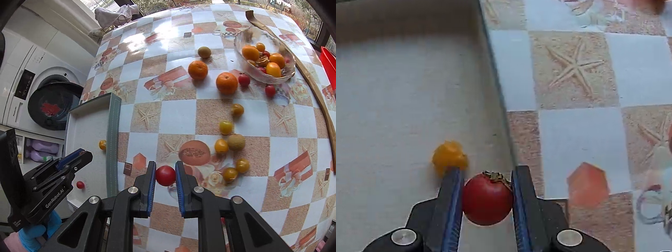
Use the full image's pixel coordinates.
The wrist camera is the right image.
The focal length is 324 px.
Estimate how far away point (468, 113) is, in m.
0.21
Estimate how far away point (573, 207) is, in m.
0.20
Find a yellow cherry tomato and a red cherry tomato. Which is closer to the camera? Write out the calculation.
Yellow cherry tomato: pixel (450, 157), depth ≈ 18.5 cm
Red cherry tomato: pixel (487, 198), depth ≈ 11.7 cm
Comparison: 11.7 < 18.5
Closer: red cherry tomato
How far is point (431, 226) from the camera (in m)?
0.09
